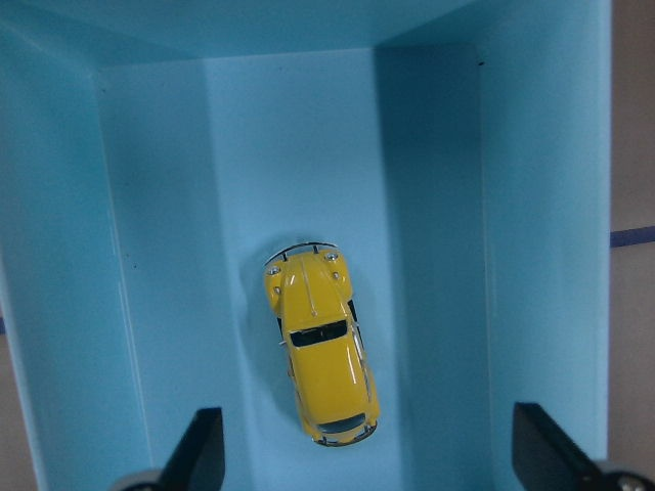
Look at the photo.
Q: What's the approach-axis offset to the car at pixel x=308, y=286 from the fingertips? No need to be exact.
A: 0.10 m.
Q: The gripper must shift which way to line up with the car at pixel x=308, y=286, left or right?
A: Left.
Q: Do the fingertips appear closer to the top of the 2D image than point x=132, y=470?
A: Yes.
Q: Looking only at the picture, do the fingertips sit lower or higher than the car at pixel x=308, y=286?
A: Lower.
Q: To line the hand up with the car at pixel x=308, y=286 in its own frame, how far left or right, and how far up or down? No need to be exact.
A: Left by 0.02 m and up by 0.03 m.
